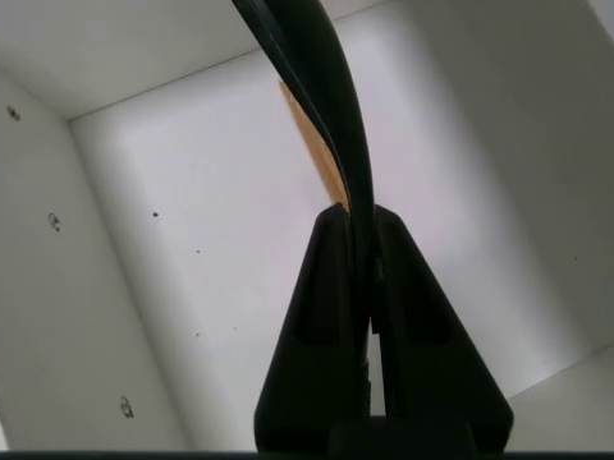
[request] Work out how far the point at (485, 178) is from the camera's viewpoint. [millimetres] A rough figure will do. Return JSON.
[reply] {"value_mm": 272}
[request] How far away from the viewer does the point at (562, 97) sit in millimetres? A rough figure will do. Return JSON.
[reply] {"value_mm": 278}
[request] Give me the depth of the point at (134, 116). [millimetres] A rough figure will do. Return JSON.
[reply] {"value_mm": 283}
[request] The point at (461, 254) is how far from the camera in millimetres? A rough figure will do. Return JSON.
[reply] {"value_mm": 264}
[request] Camera-to-point at (550, 270) range in millimetres? A rough figure will do. Return JSON.
[reply] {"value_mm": 260}
[request] The point at (264, 90) closer than 500mm to the lens? Return JSON.
[reply] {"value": true}
